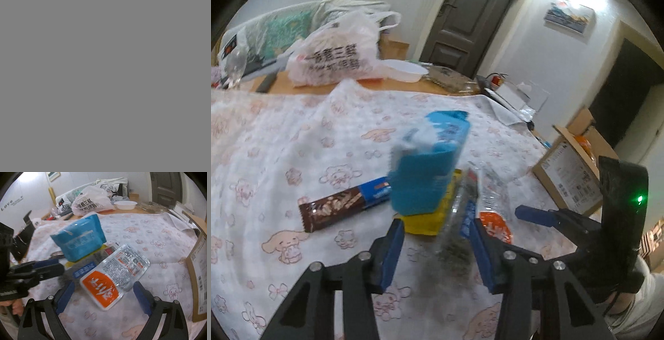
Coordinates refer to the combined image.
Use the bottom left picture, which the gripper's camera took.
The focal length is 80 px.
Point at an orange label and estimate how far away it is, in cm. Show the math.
Pixel: (101, 289)
Edges: (93, 295), (111, 279)
Apparent size = √((111 - 93)² + (295 - 279)²) = 24 px
True size ≈ 3.9 cm
Distance from the camera = focal length × true size / apparent size = 80 × 3.9 / 24 = 13.0 cm
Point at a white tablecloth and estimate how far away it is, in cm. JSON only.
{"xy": [155, 234], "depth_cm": 19.9}
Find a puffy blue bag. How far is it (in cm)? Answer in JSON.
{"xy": [80, 240], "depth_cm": 13.6}
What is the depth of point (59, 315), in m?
0.108
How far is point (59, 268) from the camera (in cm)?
10.5
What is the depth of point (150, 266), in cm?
14.0
